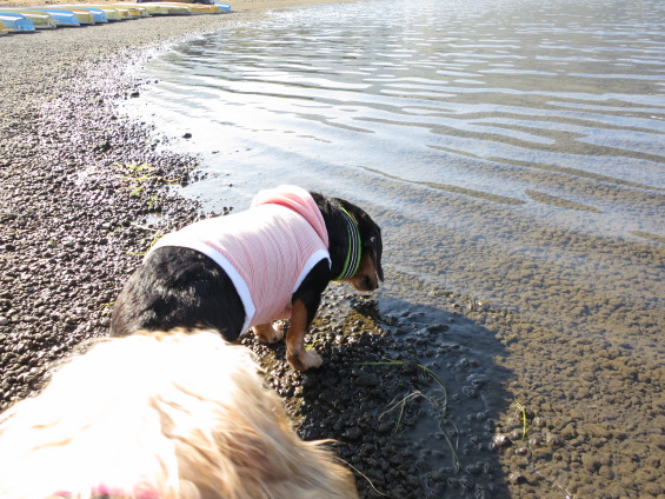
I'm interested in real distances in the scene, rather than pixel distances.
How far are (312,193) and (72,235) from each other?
2363mm

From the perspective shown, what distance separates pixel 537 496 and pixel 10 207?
507cm

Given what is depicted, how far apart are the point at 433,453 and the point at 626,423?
1.02 m

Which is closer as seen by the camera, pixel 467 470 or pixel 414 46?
pixel 467 470

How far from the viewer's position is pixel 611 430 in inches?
98.5

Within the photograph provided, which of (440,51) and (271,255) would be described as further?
(440,51)

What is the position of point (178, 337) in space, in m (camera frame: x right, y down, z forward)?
(-0.50, 0.28, 1.58)

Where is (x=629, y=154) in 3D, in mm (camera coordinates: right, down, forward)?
(3529, -1129, 5914)

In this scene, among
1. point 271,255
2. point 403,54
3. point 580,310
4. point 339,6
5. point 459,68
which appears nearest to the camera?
point 271,255

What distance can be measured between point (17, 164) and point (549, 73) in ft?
32.0

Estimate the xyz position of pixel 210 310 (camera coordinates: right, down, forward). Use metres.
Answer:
(-0.57, 0.28, 2.27)

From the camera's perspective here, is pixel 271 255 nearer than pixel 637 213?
Yes

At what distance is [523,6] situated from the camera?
33.0 metres

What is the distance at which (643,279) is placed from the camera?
12.2 ft

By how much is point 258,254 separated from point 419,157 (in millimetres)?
4125

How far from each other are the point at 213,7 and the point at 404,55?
86.1ft

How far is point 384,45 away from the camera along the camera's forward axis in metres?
16.0

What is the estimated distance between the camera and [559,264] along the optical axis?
13.0 ft

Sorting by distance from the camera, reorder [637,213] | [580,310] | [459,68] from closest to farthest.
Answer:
[580,310], [637,213], [459,68]

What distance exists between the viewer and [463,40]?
1634 centimetres

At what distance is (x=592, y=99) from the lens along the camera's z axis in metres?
8.22

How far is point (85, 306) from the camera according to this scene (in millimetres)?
3418

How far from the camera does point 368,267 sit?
142 inches
